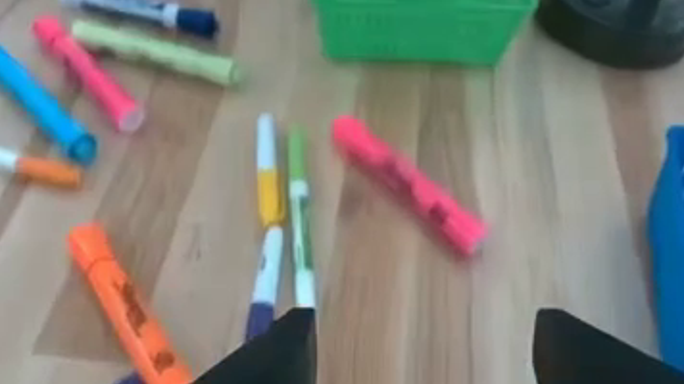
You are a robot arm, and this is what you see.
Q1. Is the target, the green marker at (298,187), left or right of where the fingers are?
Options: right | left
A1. left

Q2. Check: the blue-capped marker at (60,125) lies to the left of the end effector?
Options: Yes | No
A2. Yes

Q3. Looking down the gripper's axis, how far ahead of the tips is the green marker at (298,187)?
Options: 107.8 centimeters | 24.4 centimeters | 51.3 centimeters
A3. 24.4 centimeters

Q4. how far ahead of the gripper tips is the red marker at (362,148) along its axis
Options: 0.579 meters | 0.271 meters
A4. 0.271 meters

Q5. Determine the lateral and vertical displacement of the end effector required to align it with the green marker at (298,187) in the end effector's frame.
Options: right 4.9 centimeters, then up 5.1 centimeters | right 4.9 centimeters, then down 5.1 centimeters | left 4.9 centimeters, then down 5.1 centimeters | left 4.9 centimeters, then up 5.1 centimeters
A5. left 4.9 centimeters, then down 5.1 centimeters

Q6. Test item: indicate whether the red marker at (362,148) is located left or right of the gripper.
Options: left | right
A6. left

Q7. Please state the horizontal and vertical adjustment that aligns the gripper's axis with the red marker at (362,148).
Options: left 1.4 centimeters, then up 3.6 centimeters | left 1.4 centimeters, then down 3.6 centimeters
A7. left 1.4 centimeters, then down 3.6 centimeters

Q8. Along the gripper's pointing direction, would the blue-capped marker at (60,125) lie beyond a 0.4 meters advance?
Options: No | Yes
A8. No

